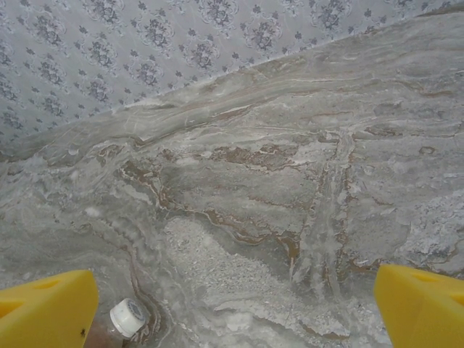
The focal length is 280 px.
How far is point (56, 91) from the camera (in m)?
0.573
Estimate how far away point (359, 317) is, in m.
0.230
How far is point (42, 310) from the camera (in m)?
0.069
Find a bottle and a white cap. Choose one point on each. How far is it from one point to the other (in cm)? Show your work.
Bottle: pixel (118, 326), depth ≈ 24.6 cm
White cap: pixel (126, 315), depth ≈ 24.9 cm
Offset in the image plane ≈ 1.0 cm
Depth offset = 24.9 − 24.6 = 0.3 cm
Distance = √(offset in the image plane² + depth offset²) = √(1.0² + 0.3²) = 1.0 cm
